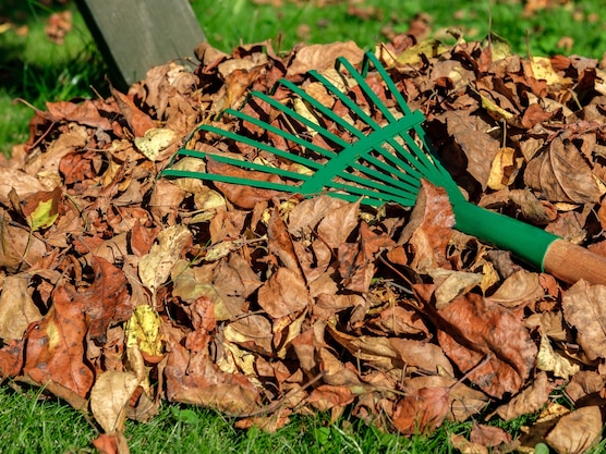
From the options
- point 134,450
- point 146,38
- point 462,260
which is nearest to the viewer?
point 134,450

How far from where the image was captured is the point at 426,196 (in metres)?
2.16

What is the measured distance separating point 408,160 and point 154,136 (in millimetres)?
866

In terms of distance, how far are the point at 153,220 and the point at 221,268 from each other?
14.3 inches

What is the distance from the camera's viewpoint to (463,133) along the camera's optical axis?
2.33m

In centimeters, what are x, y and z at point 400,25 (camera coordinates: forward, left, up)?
(482, -60, 125)

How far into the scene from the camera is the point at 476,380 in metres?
1.88

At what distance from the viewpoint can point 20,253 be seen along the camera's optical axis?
2316 millimetres

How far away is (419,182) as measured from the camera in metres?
2.35

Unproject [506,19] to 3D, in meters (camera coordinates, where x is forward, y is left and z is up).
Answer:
(4.47, -1.17, 1.20)

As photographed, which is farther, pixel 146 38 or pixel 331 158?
pixel 146 38

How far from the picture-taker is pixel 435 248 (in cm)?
214

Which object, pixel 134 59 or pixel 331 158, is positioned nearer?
pixel 331 158

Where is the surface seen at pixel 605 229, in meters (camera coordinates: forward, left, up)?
(2.16, -0.84, -0.01)

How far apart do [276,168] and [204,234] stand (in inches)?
12.2

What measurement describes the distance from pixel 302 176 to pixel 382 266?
1.38 ft

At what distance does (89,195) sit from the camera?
8.32 feet

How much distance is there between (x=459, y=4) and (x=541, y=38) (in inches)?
35.2

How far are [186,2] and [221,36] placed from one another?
0.78 metres

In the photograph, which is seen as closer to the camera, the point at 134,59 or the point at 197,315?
the point at 197,315

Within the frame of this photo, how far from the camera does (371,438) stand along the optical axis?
1.83 m

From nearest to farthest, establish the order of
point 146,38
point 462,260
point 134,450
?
point 134,450
point 462,260
point 146,38

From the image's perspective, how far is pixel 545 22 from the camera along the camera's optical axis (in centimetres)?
448
